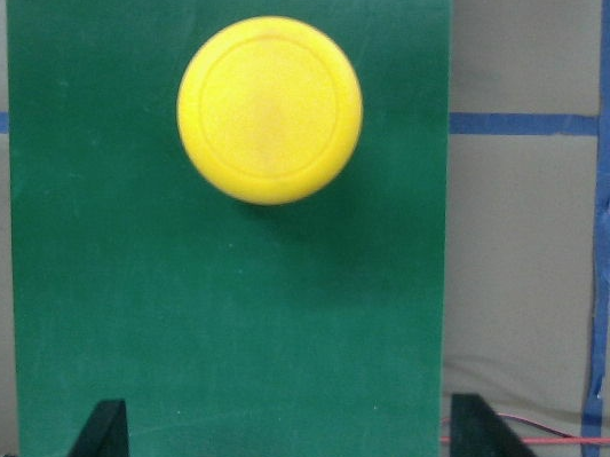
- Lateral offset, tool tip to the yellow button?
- Left 0.6 cm
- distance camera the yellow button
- 13.7 cm
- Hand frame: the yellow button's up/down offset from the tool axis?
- Up 8.7 cm
